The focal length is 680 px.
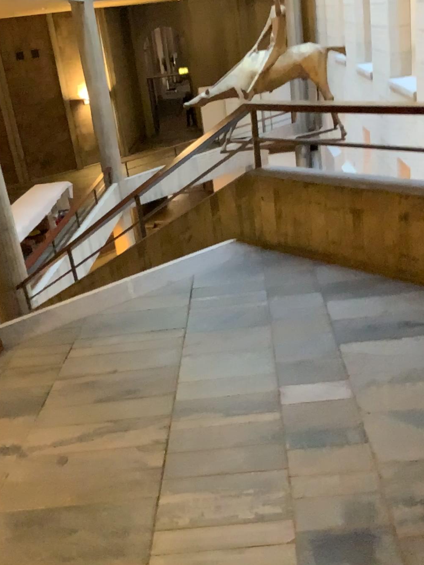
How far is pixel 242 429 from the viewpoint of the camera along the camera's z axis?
2.65 meters

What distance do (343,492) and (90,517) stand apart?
33.3 inches

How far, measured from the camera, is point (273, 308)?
3638 millimetres

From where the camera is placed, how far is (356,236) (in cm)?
402

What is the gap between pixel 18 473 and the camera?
2566mm

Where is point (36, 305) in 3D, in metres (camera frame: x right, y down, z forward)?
(-1.06, 0.14, 4.11)

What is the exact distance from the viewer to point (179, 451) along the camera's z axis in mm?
2567

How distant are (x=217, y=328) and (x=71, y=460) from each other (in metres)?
1.17

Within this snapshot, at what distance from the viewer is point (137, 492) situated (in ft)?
7.77

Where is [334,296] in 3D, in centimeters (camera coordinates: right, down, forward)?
(67, 8, 370)

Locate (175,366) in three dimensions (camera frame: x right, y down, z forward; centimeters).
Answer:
(-17, 39, 320)

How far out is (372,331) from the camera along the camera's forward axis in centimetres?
324

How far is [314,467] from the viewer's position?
2.37m

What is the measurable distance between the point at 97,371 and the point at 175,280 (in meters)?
1.13

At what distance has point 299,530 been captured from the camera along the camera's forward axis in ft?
6.86
